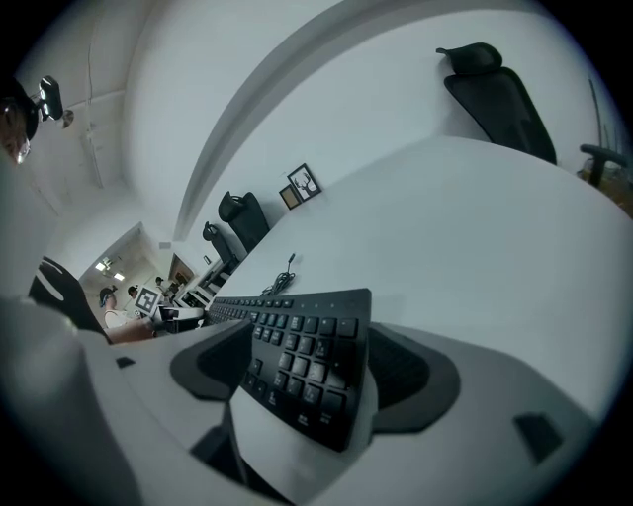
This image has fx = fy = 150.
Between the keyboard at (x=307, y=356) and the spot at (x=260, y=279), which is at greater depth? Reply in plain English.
It's the spot at (x=260, y=279).

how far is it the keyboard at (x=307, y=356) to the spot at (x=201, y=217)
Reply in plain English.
Roughly 191.2 cm.

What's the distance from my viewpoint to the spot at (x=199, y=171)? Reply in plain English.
It's about 94.3 cm away.

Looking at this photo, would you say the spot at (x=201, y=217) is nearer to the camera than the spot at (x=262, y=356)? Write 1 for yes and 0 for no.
0

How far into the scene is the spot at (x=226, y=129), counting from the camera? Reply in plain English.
It's 72.5 cm away.

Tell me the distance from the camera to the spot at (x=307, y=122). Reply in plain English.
That's 63.4 cm.

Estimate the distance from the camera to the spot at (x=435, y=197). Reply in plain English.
Somewhere near 19.5 cm.

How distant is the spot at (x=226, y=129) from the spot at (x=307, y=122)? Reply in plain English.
My estimate is 54.3 cm.

